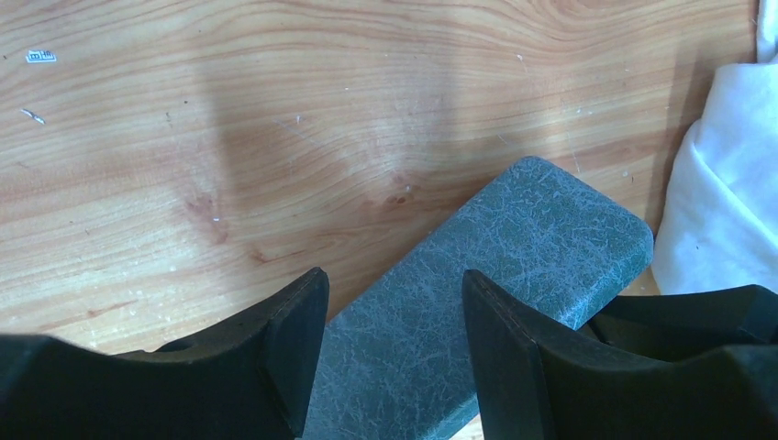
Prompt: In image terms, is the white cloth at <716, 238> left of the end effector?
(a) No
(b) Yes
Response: (a) No

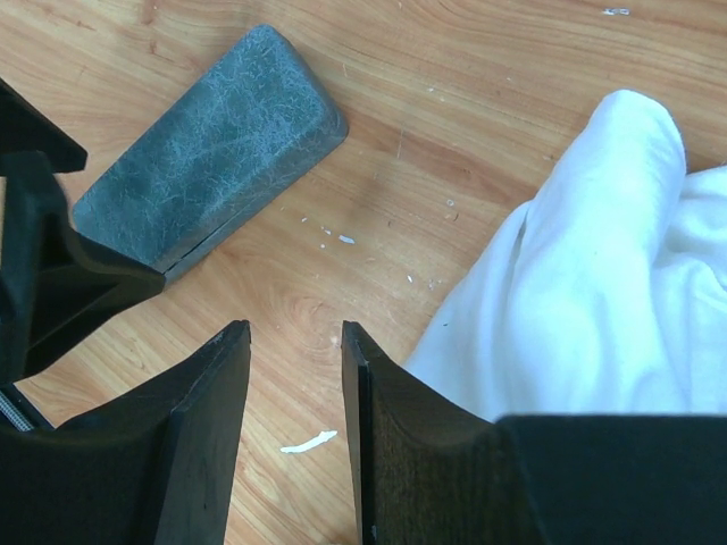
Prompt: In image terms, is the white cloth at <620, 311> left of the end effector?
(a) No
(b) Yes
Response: (a) No

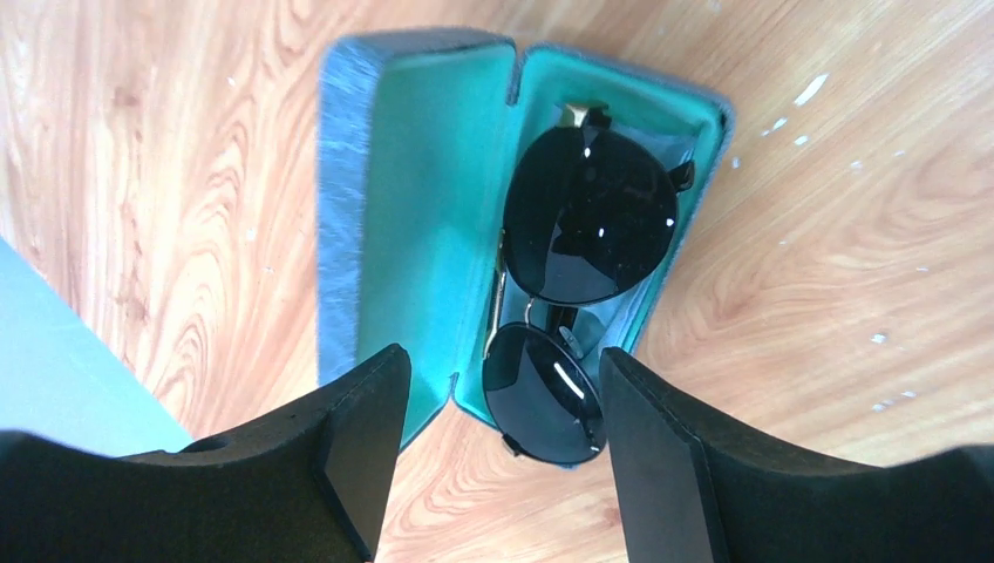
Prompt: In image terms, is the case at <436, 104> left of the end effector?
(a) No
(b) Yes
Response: (b) Yes

